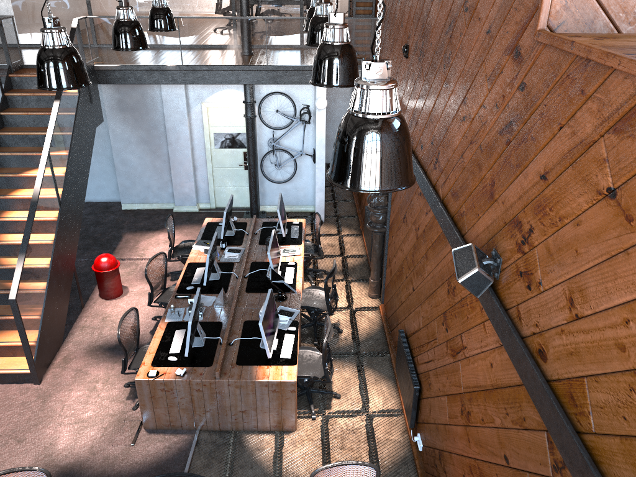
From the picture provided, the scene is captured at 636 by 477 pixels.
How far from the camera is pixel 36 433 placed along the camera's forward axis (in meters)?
6.20

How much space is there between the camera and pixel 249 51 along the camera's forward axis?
8891mm

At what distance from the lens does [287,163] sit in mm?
11191

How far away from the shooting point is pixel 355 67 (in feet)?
15.1

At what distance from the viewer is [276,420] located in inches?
244

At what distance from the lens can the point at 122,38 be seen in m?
6.54

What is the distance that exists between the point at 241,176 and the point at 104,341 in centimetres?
486

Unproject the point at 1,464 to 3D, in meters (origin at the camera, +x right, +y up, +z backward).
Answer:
(-3.34, -2.39, -5.81)

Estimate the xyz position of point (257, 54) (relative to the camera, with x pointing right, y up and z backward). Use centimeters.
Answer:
(-98, 297, -891)

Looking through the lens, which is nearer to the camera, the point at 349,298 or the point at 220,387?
the point at 220,387

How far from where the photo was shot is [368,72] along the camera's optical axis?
2499 mm

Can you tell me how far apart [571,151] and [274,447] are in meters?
4.72

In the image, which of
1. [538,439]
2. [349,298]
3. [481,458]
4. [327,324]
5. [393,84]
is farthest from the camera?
[349,298]

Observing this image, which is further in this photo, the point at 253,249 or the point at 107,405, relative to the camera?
the point at 253,249

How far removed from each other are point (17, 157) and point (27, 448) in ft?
13.6

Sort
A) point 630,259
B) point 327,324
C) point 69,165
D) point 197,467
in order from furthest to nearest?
point 69,165 > point 327,324 > point 197,467 > point 630,259

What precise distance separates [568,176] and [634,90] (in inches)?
22.9

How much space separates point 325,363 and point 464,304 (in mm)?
2447

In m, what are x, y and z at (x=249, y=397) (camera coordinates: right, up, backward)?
(-0.75, -1.74, -6.04)

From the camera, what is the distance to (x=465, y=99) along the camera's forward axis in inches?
165

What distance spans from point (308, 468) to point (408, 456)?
110 centimetres

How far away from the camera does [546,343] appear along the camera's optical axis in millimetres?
2856

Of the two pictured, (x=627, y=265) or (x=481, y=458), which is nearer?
(x=627, y=265)
